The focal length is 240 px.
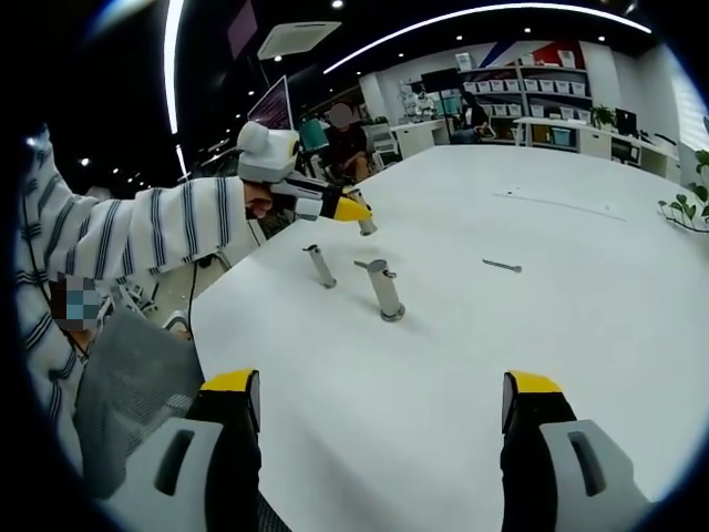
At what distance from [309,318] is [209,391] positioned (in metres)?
0.21

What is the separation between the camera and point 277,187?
0.826 feet

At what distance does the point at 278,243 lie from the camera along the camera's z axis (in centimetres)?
52.0

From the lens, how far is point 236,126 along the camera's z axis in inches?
157.27

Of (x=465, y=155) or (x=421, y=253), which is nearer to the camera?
(x=421, y=253)

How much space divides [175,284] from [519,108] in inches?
281.39

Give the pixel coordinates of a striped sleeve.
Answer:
(132, 232)

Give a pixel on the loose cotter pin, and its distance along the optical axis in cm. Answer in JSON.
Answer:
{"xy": [502, 265], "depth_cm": 25.2}

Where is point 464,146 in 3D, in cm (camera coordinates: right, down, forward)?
(41.6, -54.3, 86.2)

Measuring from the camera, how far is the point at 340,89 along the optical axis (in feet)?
15.23

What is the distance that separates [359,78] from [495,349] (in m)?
6.76

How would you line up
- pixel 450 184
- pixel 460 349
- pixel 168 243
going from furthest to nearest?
pixel 450 184, pixel 168 243, pixel 460 349

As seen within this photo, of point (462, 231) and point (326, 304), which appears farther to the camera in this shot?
point (462, 231)

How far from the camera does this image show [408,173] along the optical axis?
0.69 m

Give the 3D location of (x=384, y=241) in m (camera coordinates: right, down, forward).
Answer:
(0.026, -0.049, 0.380)

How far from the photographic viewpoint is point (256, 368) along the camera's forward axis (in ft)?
0.77

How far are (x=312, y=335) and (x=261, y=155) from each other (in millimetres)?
218

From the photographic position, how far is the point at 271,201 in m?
0.26

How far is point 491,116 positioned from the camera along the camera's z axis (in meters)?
3.67
